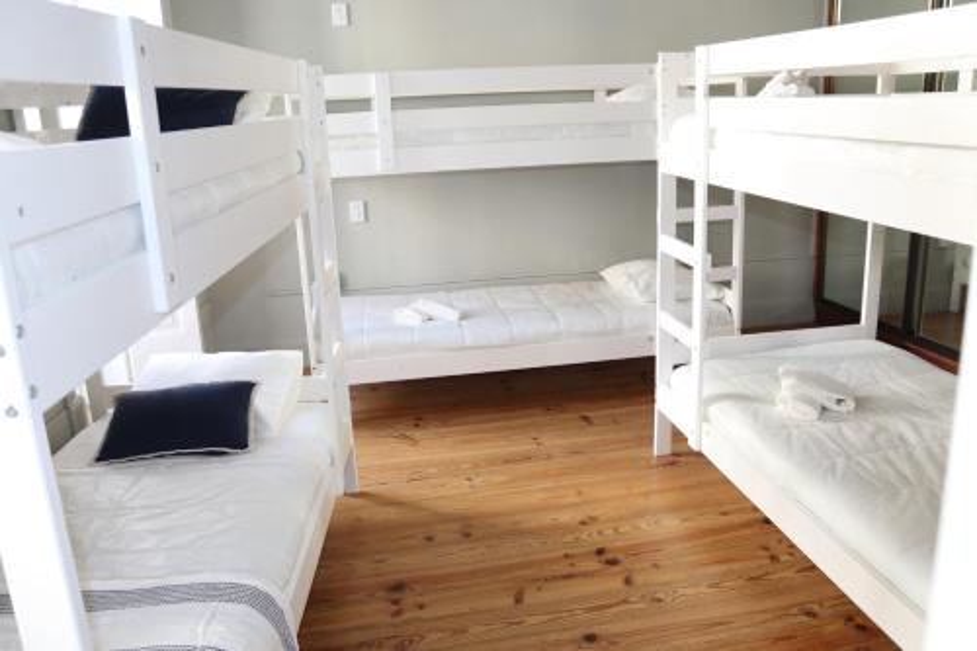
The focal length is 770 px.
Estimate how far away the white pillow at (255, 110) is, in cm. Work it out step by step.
Opposite edges: (236, 107), (271, 107)
Actual span: about 8.6 cm
Apparent span = 271 - 236 = 35 px
Depth = focal length * actual span / apparent span = 770 * 8.6 / 35 = 189.2 cm
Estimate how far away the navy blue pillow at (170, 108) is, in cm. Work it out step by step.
Opposite edges: (82, 114), (244, 97)
Actual span: about 34.6 cm
Apparent span = sqrt((244 - 82)^2 + (114 - 97)^2) = 163 px
Depth = focal length * actual span / apparent span = 770 * 34.6 / 163 = 163.4 cm
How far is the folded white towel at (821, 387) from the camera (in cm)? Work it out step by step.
Opposite edges: (778, 377), (856, 404)
Actual span: about 22.9 cm
Apparent span = sqrt((856 - 778)^2 + (404 - 377)^2) = 83 px
Depth = focal length * actual span / apparent span = 770 * 22.9 / 83 = 212.4 cm
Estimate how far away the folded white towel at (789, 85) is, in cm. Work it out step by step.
Opposite edges: (757, 92), (816, 92)
Actual span: about 15.8 cm
Apparent span = 816 - 757 = 59 px
Depth = focal length * actual span / apparent span = 770 * 15.8 / 59 = 206.2 cm
